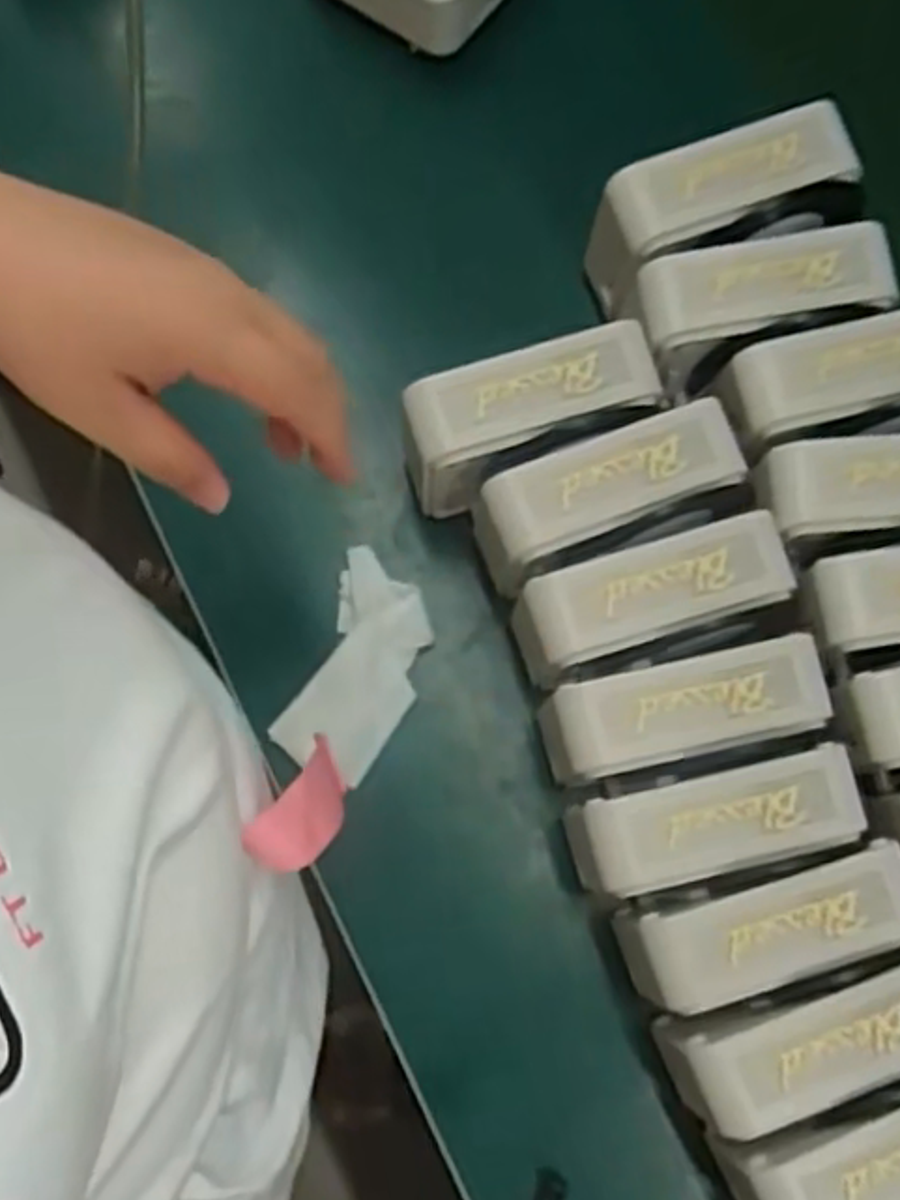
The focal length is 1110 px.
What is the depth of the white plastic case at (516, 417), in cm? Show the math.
Endpoints: (406, 459), (660, 374)
Real size ≈ 14.3 cm
Size in the image = √((660 - 406)² + (459 - 374)²) = 268 px
Distance = focal length · real size / size in the image = 1110 · 14.3 / 268 = 59.2 cm
